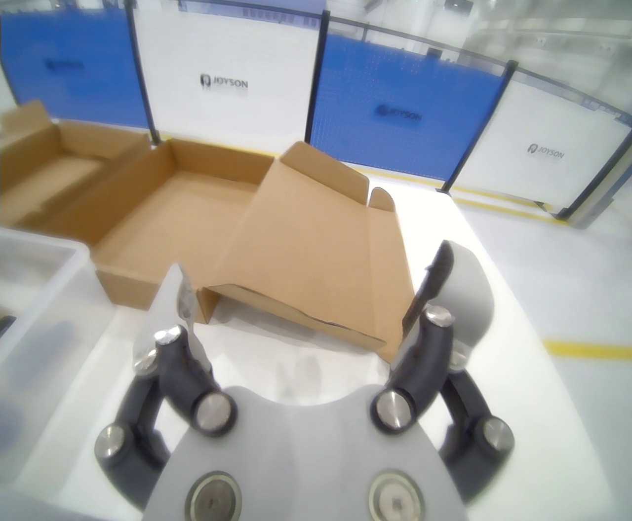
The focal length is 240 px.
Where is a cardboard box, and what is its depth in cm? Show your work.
Pixel: (286, 236)
Edge pixels: (82, 196), (407, 264)
Size in pixels = √((407 − 82)² + (264 − 196)²) = 332 px
True size ≈ 48.8 cm
Depth = focal length × true size ÷ size in pixels = 240 × 48.8 ÷ 332 = 35.3 cm
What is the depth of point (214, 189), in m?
0.464
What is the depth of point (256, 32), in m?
1.740
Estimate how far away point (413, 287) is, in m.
0.364
